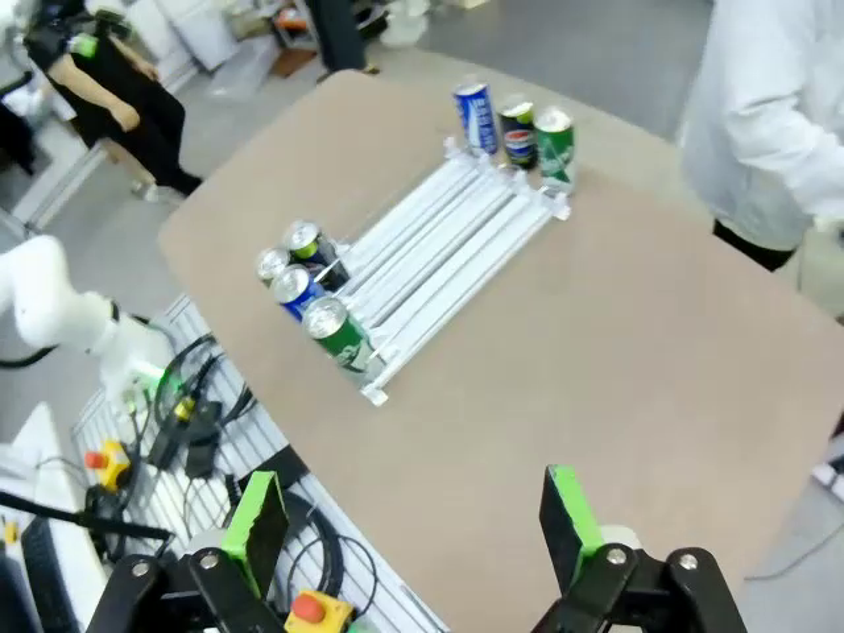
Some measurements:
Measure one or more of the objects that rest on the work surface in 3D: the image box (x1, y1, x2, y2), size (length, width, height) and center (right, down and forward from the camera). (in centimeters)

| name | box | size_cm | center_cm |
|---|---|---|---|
| green soda can | [302, 297, 384, 382] | [5.3, 4.6, 14.4] | [-8.1, 3.8, 56.6] |
| green soda can | [535, 106, 576, 194] | [4.7, 4.6, 13.2] | [19.1, -22.1, 62.4] |

